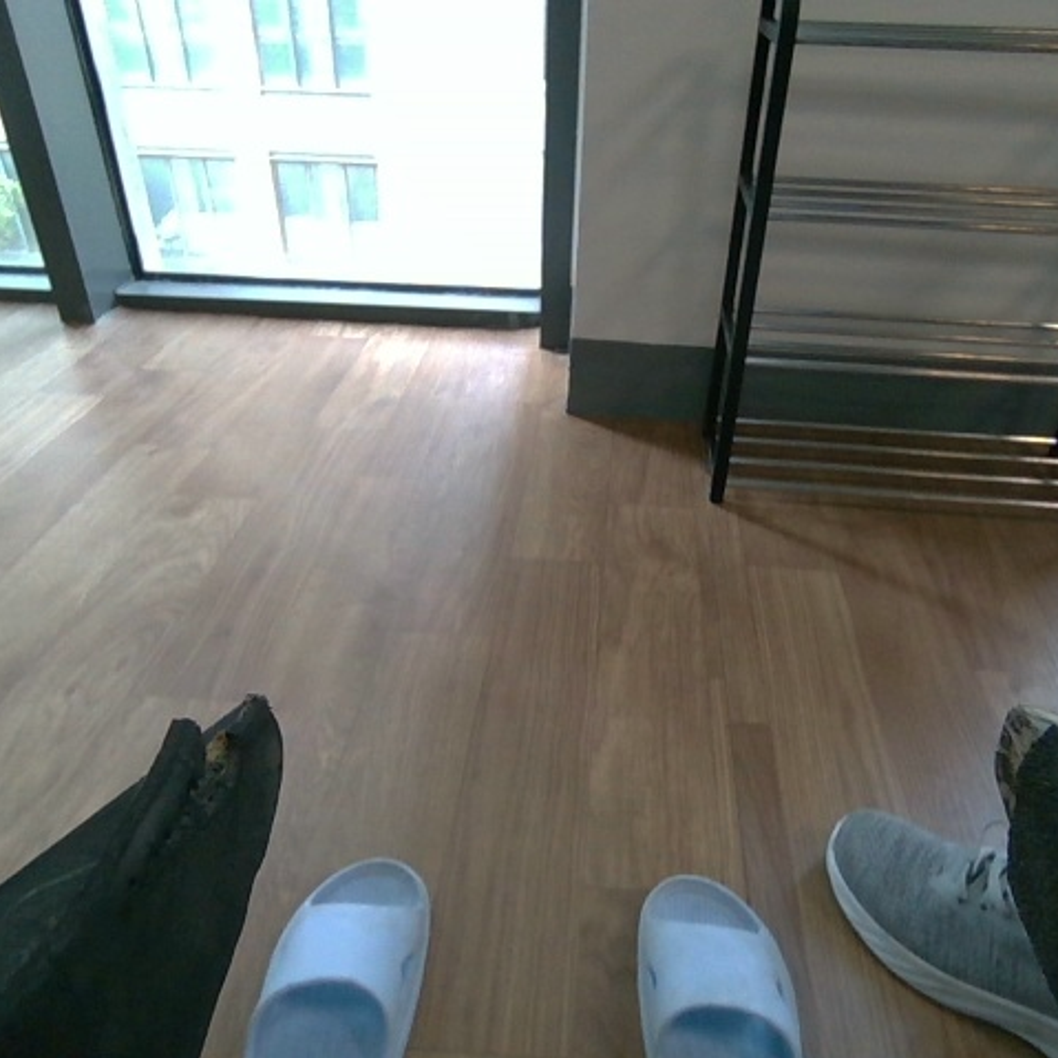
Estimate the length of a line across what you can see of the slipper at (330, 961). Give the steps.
Real size ≈ 9.4 cm
Edge pixels: (275, 950), (420, 981)
Size in pixels = √((420 − 275)² + (981 − 950)²) = 148 px
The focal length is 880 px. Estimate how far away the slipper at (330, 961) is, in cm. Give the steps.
Depth = focal length × real size / size in pixels = 880 × 9.4 / 148 = 55.9 cm
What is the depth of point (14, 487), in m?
1.124
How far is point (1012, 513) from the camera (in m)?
1.064
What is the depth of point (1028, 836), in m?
0.091
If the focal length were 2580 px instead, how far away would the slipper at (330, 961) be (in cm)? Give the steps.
Depth = focal length × real size / size in pixels = 2580 × 9.4 / 148 = 163.9 cm
